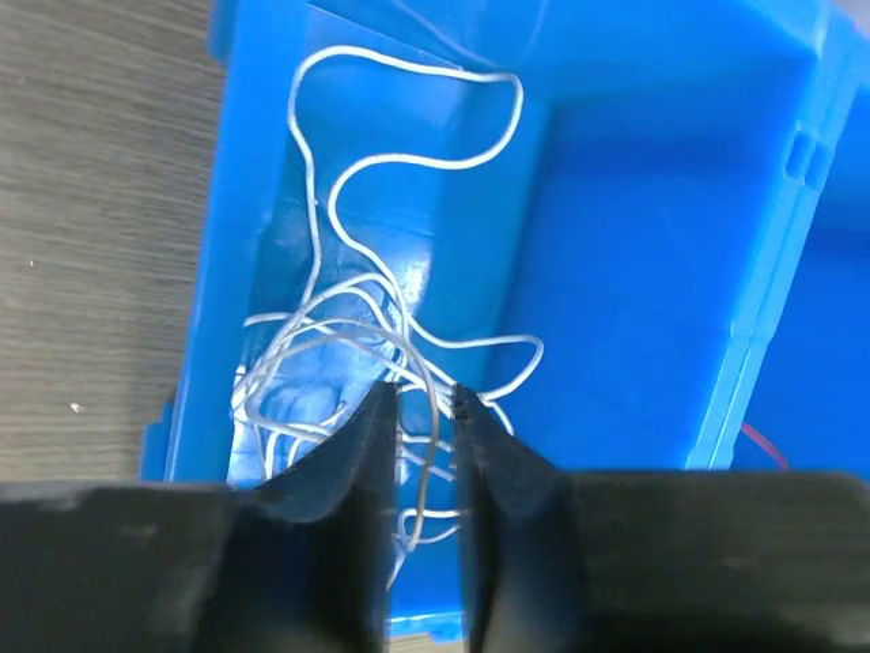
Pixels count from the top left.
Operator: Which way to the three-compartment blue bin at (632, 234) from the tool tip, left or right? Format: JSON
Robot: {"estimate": "right"}
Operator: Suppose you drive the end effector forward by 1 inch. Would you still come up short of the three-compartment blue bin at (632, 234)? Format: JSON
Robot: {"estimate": true}
